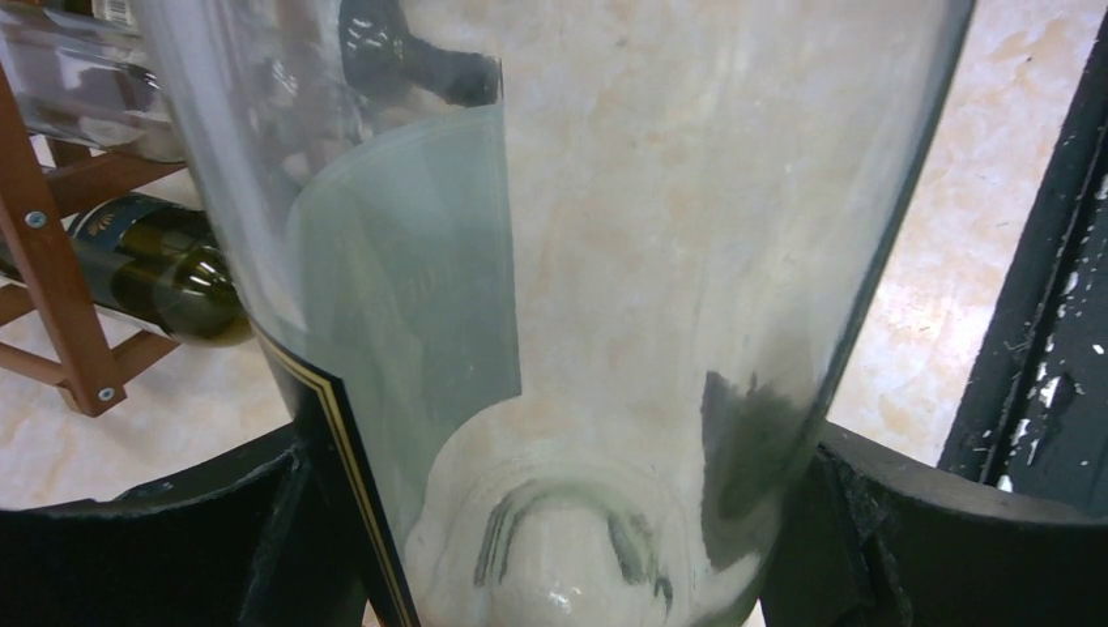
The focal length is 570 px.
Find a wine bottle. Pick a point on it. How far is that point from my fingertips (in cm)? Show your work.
Where the fingertips would meet: at (563, 386), depth ≈ 14.9 cm
Wine bottle: at (152, 261), depth ≈ 29.3 cm
Forward = object depth − fingertip depth = 29.3 − 14.9 = 14.4 cm
Right of the fingertips ≈ -21.6 cm
Down from the fingertips ≈ -4.6 cm
Total distance = √(forward² + right² + down²) = √(14.4² + (-21.6)² + (-4.6)²) = 26.4 cm
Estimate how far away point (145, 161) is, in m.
0.297
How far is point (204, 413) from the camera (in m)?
0.387
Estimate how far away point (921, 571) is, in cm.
6.7
